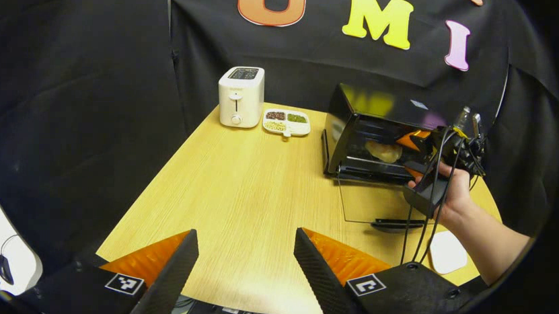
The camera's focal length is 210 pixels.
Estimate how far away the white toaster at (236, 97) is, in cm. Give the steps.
Physical span ≈ 12.4 cm
Edge pixels: (218, 97), (263, 97)
Span in the image = 263 - 218 = 45 px
Distance from the camera = focal length · physical span / span in the image = 210 · 12.4 / 45 = 57.9 cm
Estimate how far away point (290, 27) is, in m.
0.701
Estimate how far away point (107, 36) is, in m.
0.457
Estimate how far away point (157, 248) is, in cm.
11.0
